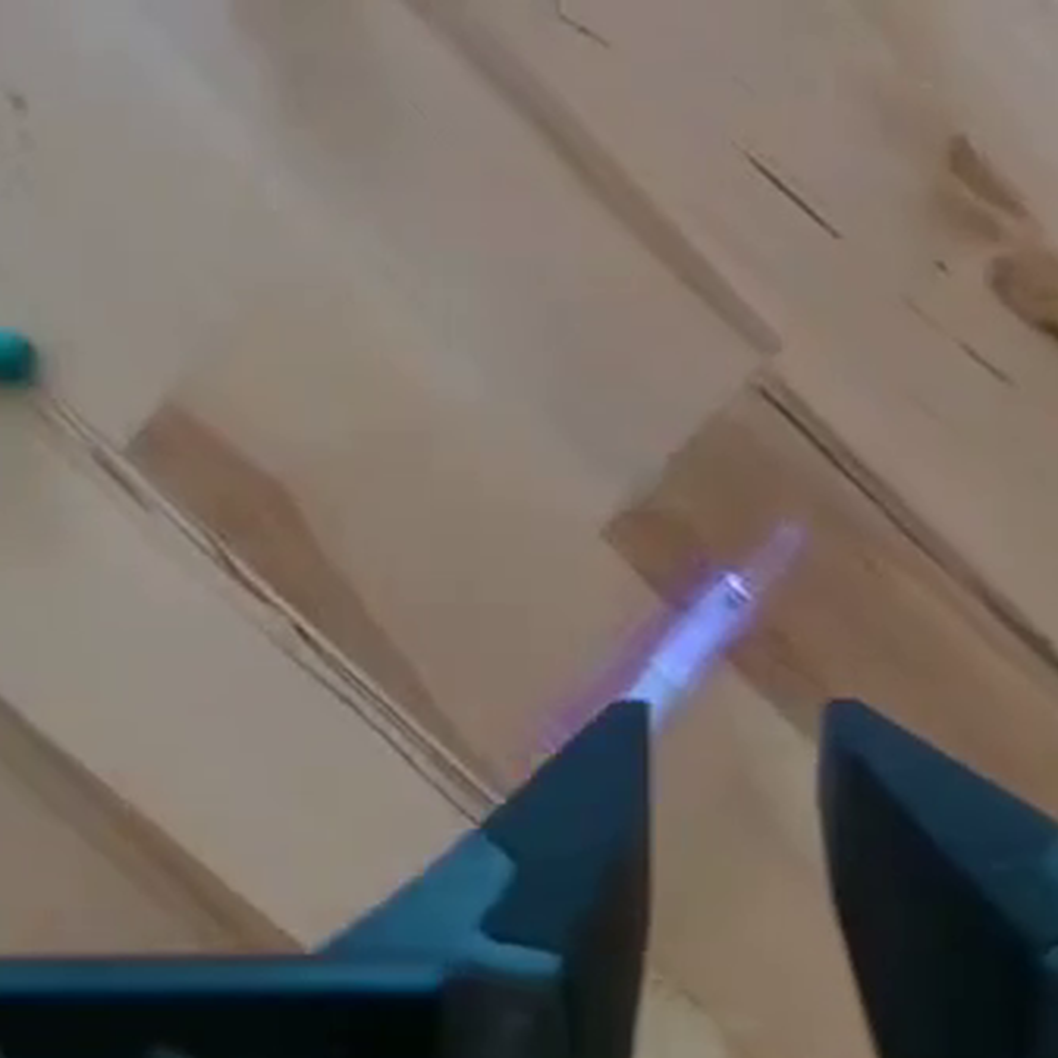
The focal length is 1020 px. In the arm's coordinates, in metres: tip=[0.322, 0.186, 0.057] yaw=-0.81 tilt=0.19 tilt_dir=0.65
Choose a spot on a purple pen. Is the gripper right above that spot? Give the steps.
Purple pen: at (695, 638)
Where the gripper would land: (705, 612)
Error right in the picture ≈ -0.001 m
Error up in the picture ≈ -0.004 m
Picture right, in the arm's axes = (cos(yaw), sin(yaw)) = (cos(-0.81), sin(-0.81)) = (0.689, -0.724)
Picture up, in the arm's axes = (-sin(yaw), cos(yaw)) = (0.724, 0.689)
Move = error right × picture right + error up × picture up = -0.001 × (0.689, -0.724) + (-0.004) × (0.724, 0.689) = (-0.004, -0.002) m
New position = tip + move = (0.322, 0.186) + (-0.004, -0.002) = (0.318, 0.184) m
Length of the move = √((-0.004)² + (-0.002)²) = 0.004 m
Lined up (within 0.02 m)? 0.004 < 0.02, so yes
